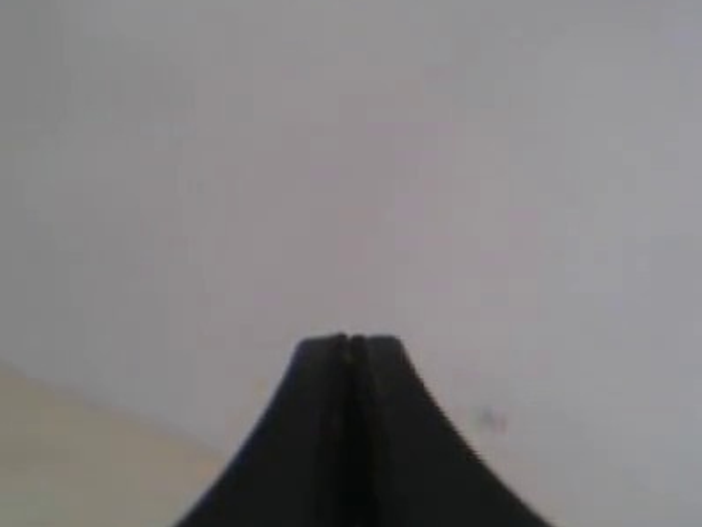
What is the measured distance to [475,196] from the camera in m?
0.594

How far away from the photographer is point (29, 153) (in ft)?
1.986

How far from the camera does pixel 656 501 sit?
68.0cm

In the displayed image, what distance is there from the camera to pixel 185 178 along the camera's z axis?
60.3 cm

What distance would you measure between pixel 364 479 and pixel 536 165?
1.669 ft

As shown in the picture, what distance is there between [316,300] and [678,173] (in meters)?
0.262

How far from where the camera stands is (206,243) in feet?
2.048

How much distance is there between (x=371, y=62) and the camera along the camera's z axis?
55.9cm

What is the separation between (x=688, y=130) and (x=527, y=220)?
0.387ft

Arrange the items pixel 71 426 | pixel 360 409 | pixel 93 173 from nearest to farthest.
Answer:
pixel 360 409
pixel 93 173
pixel 71 426

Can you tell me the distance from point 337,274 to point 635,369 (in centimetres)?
22.1

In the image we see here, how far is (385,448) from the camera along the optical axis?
0.088 metres

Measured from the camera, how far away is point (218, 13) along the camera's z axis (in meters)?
0.549

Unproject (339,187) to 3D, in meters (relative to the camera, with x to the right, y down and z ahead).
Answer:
(-0.008, -0.052, 0.599)

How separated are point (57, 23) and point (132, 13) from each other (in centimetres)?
5.2

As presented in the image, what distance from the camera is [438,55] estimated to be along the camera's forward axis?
1.818ft

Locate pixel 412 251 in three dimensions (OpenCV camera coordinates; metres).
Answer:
(0.043, -0.009, 0.616)

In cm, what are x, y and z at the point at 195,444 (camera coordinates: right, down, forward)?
(-12.0, 13.8, 69.5)

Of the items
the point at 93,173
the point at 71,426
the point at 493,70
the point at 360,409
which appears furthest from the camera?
the point at 71,426

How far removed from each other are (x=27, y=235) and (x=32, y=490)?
177 millimetres

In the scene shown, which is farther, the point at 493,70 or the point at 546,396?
the point at 546,396

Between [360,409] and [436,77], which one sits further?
[436,77]

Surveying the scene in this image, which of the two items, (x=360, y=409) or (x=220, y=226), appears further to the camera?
(x=220, y=226)
